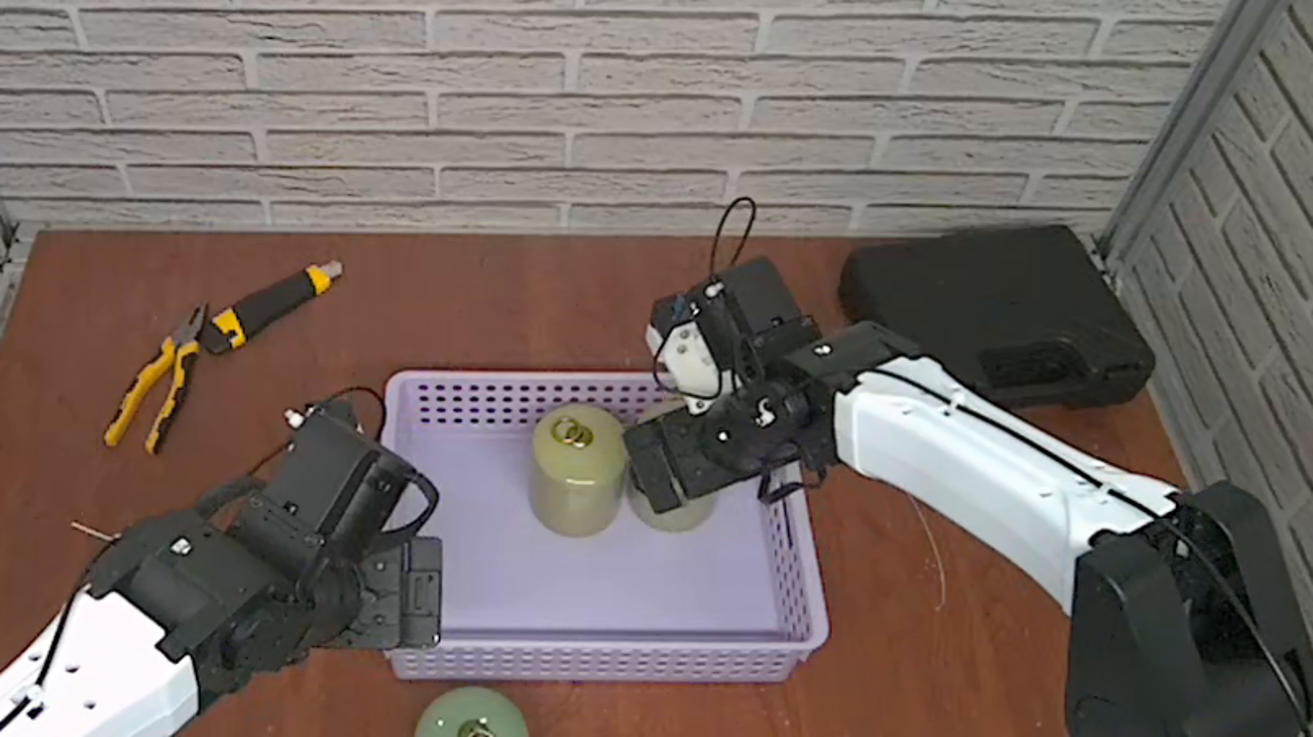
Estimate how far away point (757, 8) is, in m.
1.064
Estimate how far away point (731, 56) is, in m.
1.101
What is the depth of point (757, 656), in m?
0.881
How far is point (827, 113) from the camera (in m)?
1.149
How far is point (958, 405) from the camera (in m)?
0.627
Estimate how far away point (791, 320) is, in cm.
75.4
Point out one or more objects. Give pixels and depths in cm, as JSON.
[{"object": "yellow black pliers", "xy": [180, 346], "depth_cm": 111.4}, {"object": "yellow black utility knife", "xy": [229, 328], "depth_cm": 112.8}]
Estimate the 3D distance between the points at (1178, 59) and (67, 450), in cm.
108.3
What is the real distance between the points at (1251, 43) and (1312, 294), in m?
0.232
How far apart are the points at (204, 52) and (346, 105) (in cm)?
14.0
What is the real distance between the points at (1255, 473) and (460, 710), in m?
0.749
